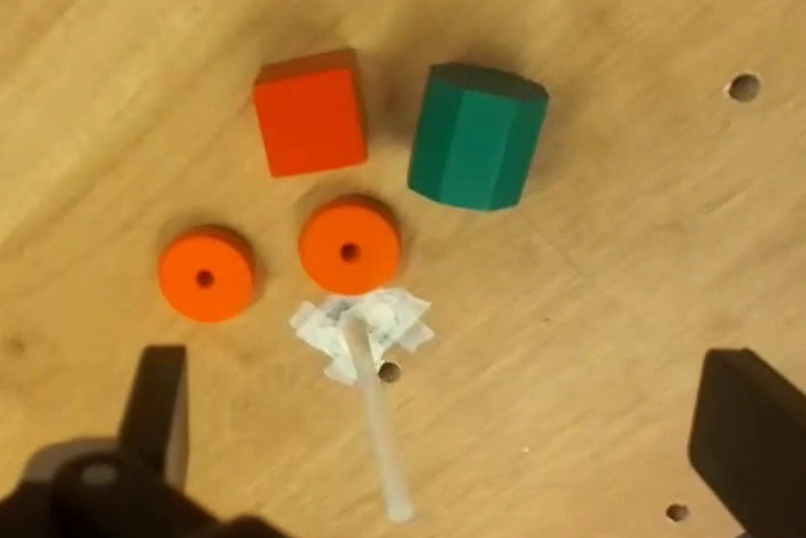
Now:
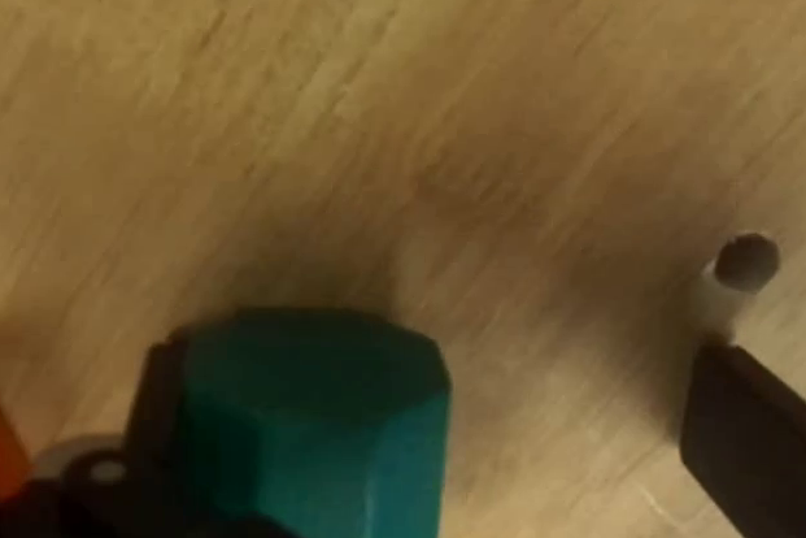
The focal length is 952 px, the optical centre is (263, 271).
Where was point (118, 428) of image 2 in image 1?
[416, 117]
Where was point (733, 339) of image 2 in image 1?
[730, 127]
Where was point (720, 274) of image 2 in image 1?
[731, 92]
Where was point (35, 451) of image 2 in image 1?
[371, 121]
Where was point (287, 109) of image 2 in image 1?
out of view
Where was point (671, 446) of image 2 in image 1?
[687, 178]
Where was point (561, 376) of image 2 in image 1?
[641, 130]
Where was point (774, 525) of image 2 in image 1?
on the gripper
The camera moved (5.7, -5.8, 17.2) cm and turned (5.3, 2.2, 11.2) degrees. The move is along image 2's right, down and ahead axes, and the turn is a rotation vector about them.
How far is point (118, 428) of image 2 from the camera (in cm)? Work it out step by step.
Same point in image 1: (416, 117)
Lens distortion: small
With the camera's turn undone = (416, 117) rotated by (-5.3, -2.2, -11.2) degrees = (354, 184)
Parallax in y = 184 − 428 = -244 px
Pixels from centre = 184 − 271 = -87 px
Depth = (focal length × move down − pixels from centre × move ahead) ÷ parallax = (952 × (-5.8) − (-87) × 17.2) ÷ (-244) = (-5521.6 − (-1496.4)) ÷ (-244) = -4025.2 ÷ (-244) = 16.5 cm
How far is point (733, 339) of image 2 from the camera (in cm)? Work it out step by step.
Same point in image 1: (730, 127)
Lens distortion: small
With the camera's turn undone = (730, 127) rotated by (-5.3, -2.2, -11.2) degrees = (653, 136)
Parallax in y = 136 − 339 = -203 px
Pixels from centre = 136 − 271 = -135 px
Depth = (focal length × move down − pixels from centre × move ahead) ÷ parallax = (952 × (-5.8) − (-135) × 17.2) ÷ (-203) = (-5521.6 − (-2322)) ÷ (-203) = -3199.6 ÷ (-203) = 15.8 cm
